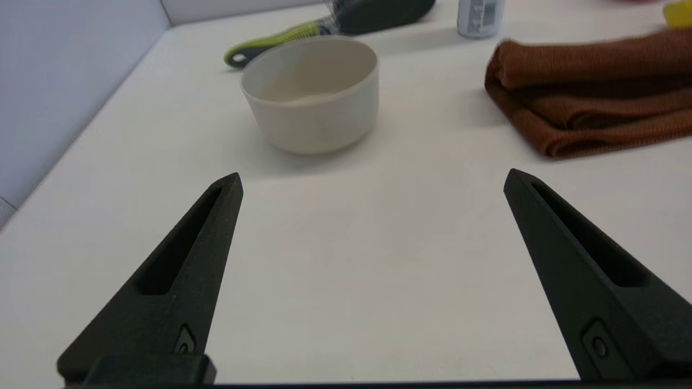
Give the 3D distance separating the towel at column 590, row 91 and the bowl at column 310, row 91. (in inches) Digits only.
9.5
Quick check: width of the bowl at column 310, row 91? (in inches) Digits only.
3.9
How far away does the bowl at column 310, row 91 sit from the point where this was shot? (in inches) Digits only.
13.6
